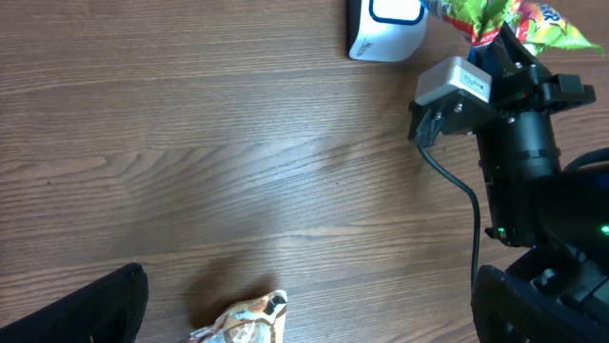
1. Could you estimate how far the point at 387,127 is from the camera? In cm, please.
44.3 centimetres.
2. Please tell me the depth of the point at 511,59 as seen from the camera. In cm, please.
28.8 centimetres.
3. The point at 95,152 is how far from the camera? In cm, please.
36.8 centimetres.
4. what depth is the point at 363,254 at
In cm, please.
42.7 centimetres.
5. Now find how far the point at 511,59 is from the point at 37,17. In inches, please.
20.5 inches.
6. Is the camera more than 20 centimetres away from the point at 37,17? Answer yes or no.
Yes.
